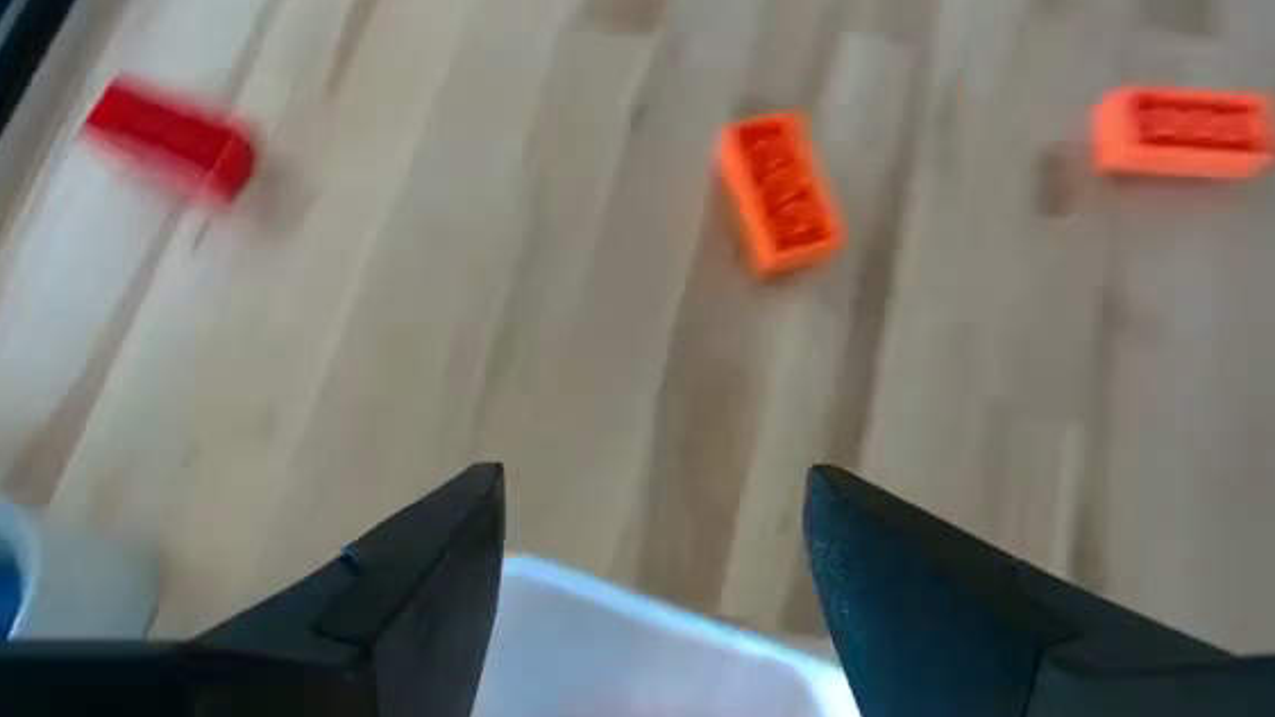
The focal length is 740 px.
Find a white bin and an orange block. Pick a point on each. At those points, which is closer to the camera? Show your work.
White bin: at (606, 663), depth ≈ 28.1 cm
Orange block: at (1180, 132), depth ≈ 32.1 cm
Comparison: 28.1 < 32.1
Answer: white bin
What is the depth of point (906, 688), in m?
0.080
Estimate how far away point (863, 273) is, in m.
0.322
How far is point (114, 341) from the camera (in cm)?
31.0
